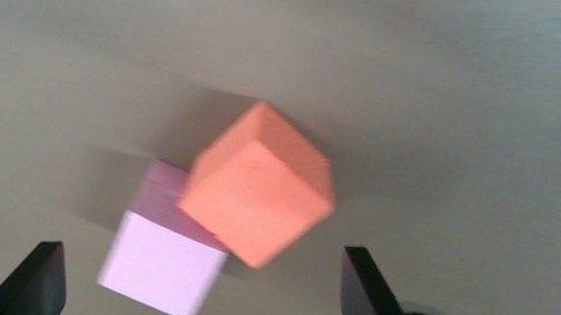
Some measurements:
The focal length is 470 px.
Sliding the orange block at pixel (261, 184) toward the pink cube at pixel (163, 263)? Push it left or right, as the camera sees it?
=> left
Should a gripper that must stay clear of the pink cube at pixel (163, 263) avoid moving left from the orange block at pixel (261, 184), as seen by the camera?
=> yes
